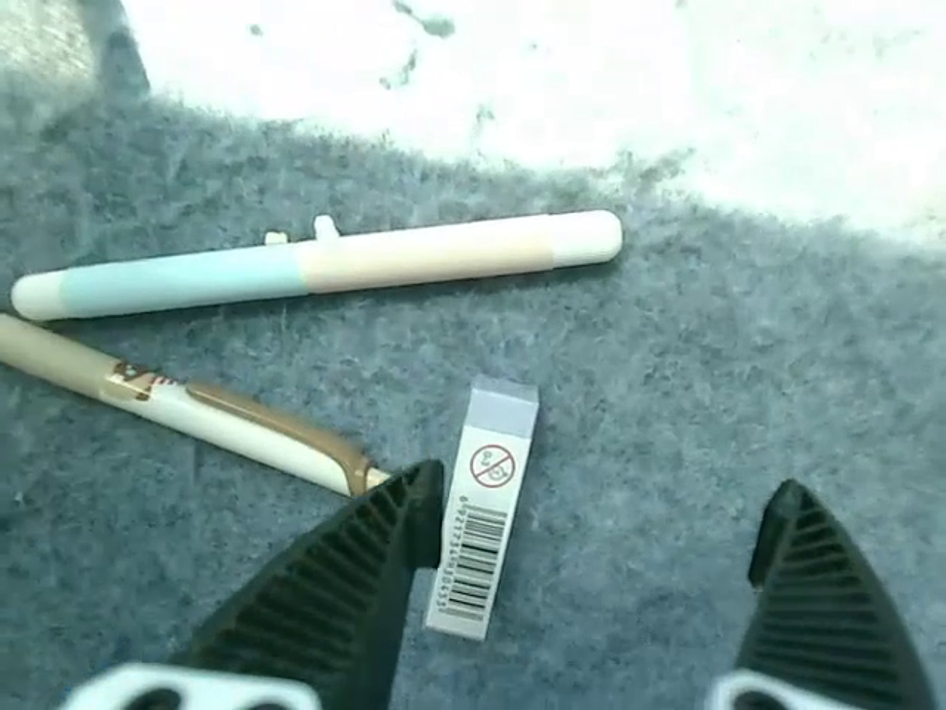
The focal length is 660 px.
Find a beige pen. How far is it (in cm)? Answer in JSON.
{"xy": [178, 408], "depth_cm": 15.6}
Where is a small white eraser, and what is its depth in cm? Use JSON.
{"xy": [481, 528], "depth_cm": 15.1}
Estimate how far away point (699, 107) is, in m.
0.15
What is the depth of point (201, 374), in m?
0.17
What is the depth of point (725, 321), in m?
0.15
